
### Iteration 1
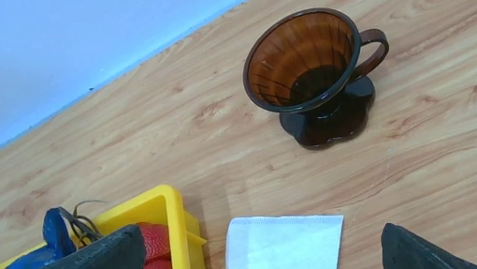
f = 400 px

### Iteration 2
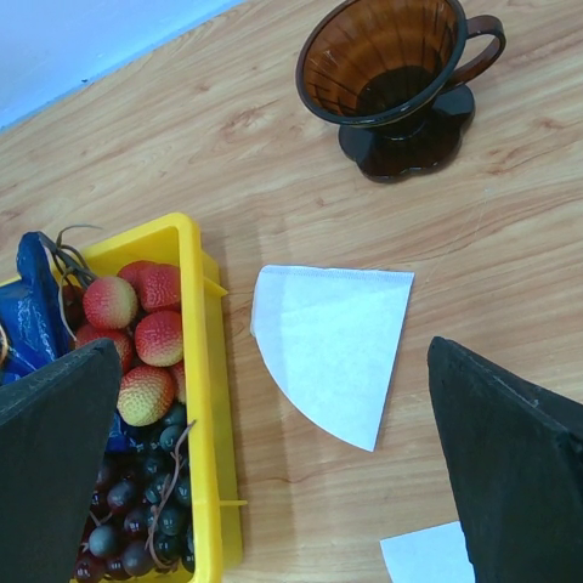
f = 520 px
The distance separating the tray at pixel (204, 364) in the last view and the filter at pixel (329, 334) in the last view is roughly 84 mm.
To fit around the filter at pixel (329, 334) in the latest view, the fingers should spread 100 mm.
